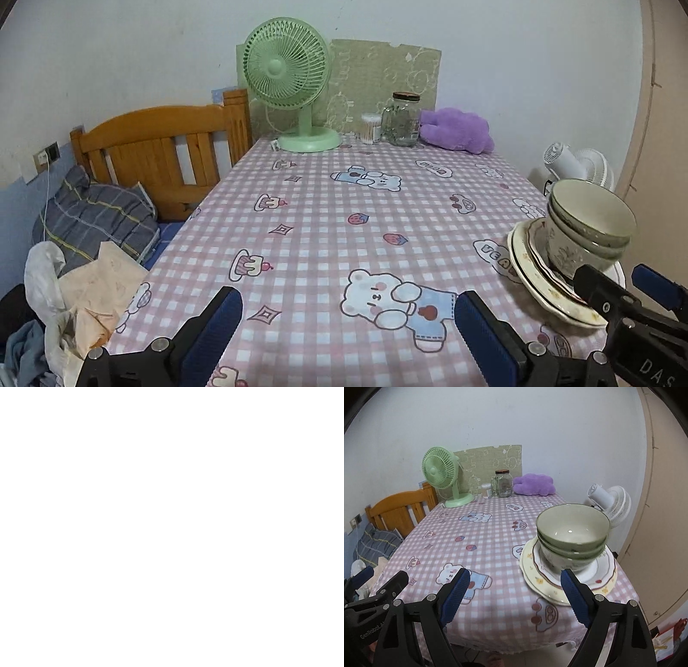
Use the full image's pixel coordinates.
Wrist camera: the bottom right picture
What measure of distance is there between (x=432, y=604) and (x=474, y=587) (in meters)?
0.200

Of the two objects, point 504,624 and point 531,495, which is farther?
point 531,495

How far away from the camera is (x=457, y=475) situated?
1.693 ft

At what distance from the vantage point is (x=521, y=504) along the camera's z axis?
0.578 m

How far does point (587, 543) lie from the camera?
0.499 feet

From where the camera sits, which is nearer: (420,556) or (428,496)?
(420,556)

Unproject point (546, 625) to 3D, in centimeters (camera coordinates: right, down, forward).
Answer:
(5.2, 14.8, 17.7)

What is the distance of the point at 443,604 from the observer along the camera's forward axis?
0.064 metres

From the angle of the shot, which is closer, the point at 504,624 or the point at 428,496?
the point at 504,624

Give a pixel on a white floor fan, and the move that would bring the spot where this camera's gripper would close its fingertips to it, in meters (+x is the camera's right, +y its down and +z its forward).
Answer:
(610, 503), offset (0.541, -0.212, 0.462)

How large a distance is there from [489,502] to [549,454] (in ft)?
1.444

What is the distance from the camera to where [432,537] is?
0.398 meters

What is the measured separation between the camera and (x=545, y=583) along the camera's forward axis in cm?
20.3

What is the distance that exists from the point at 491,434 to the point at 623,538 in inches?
55.63

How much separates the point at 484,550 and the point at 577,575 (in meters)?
0.233

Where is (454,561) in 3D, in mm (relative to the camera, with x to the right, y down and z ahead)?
(-154, 68, 307)

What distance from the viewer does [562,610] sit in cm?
19.6

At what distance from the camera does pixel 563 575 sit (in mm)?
106
